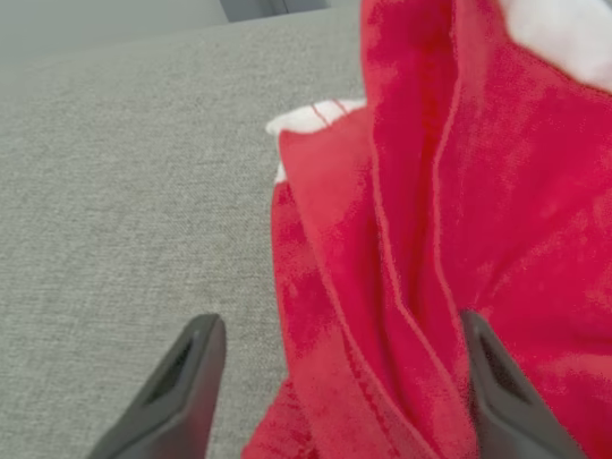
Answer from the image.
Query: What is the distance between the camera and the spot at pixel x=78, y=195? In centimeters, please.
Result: I'd estimate 22.0 cm.
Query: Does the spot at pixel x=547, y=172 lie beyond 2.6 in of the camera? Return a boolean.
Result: True
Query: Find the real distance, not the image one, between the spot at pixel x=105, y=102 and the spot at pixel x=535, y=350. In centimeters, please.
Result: Roughly 21.6 cm.
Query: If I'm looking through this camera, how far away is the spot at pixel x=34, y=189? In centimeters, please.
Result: 23.1 cm from the camera.
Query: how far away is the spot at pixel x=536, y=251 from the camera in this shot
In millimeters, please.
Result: Around 127 mm.
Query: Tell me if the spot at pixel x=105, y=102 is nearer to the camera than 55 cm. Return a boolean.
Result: True
